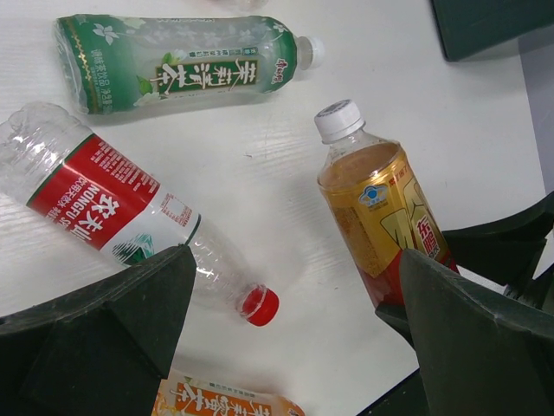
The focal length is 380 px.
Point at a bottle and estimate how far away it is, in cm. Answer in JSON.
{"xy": [43, 159], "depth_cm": 21.7}
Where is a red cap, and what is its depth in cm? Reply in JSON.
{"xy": [262, 299], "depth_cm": 31.0}
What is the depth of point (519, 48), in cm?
62.9
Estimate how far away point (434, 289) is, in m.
0.109
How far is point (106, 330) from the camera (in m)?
0.085
